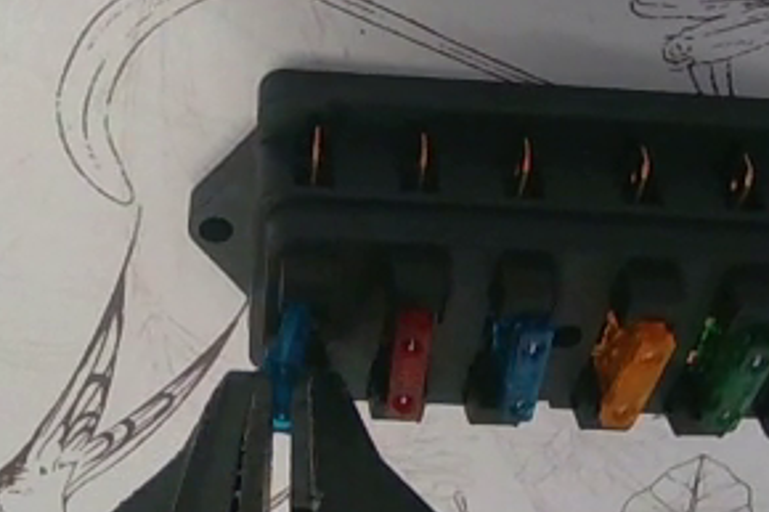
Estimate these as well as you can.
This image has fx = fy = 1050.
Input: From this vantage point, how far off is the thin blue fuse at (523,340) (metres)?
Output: 0.14 m
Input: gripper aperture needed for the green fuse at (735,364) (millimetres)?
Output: 11 mm
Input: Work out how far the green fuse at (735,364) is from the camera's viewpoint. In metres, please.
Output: 0.15 m
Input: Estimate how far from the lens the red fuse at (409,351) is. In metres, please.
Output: 0.14 m
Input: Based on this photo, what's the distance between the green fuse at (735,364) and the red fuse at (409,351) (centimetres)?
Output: 5 cm
